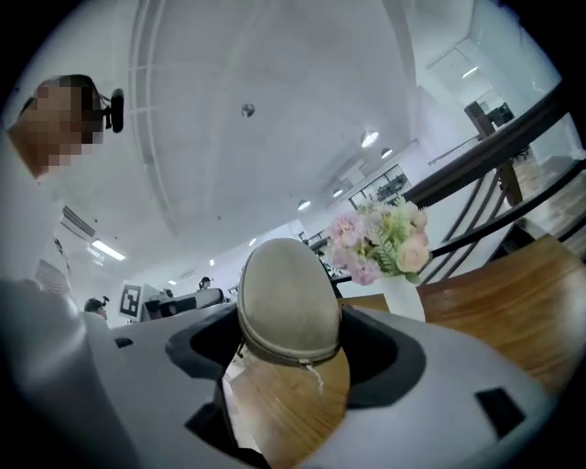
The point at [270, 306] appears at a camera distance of 8.9 cm.
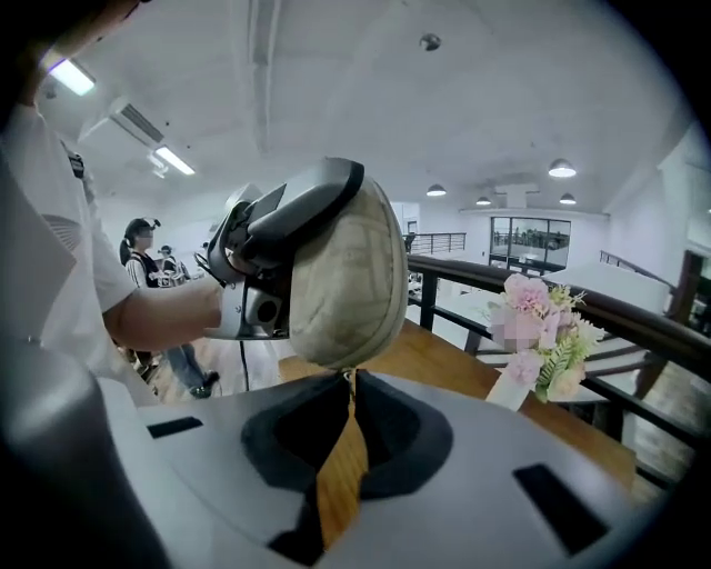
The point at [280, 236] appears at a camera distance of 10.3 cm.
